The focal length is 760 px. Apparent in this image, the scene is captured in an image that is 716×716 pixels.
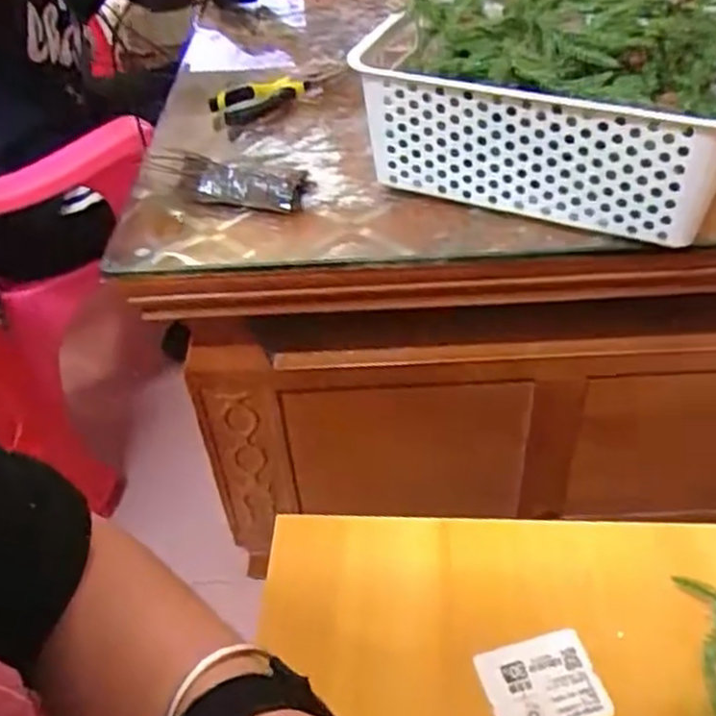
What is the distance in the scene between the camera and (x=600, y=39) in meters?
0.595

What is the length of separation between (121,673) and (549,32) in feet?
1.758

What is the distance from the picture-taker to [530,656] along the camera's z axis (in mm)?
406

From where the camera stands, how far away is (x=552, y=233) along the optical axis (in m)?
0.637

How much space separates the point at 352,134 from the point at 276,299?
0.748 feet

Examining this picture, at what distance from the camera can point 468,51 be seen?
2.114 ft

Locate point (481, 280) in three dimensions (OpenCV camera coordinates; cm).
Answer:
(10.3, -6.5, 64.5)

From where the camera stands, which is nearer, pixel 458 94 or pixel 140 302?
pixel 458 94

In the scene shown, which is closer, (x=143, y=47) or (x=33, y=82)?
(x=33, y=82)

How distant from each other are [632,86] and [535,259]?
14.8 centimetres

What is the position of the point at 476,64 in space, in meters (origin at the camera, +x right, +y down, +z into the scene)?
(0.098, -0.243, 0.639)

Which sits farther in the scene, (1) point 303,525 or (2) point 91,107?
(2) point 91,107

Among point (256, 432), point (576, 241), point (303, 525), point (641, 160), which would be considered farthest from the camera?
point (256, 432)

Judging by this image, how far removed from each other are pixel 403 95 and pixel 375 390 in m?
0.286

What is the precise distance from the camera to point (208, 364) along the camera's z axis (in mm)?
749

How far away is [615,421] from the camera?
821 mm

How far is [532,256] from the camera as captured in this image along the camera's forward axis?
622 millimetres

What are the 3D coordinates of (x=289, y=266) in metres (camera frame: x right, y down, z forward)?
(-0.056, -0.075, 0.629)

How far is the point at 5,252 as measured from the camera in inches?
41.19

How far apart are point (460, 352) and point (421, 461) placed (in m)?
0.143

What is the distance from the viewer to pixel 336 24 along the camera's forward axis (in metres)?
1.008

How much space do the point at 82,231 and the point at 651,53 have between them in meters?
0.763

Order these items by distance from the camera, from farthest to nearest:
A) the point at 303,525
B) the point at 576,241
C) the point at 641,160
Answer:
the point at 576,241 → the point at 641,160 → the point at 303,525
